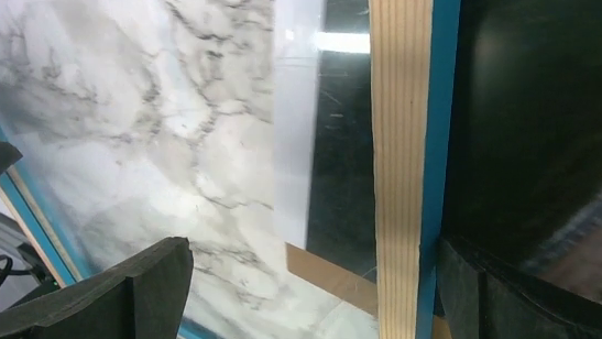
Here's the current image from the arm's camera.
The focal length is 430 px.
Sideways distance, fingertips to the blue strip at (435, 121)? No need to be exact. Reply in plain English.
The left/right gap between the gripper fingers and the blue strip at (435, 121) measures 3 cm right.

